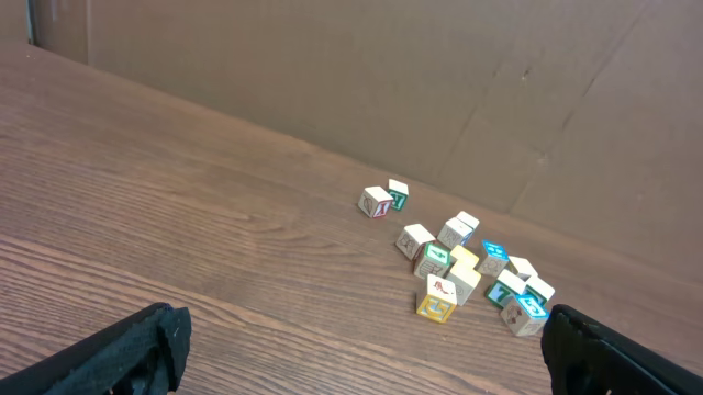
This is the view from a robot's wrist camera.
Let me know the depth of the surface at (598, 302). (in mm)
491
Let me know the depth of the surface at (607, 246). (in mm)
668
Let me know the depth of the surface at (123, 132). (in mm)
450
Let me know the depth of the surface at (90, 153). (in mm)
392
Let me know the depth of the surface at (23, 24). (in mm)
581
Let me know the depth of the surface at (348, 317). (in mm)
321
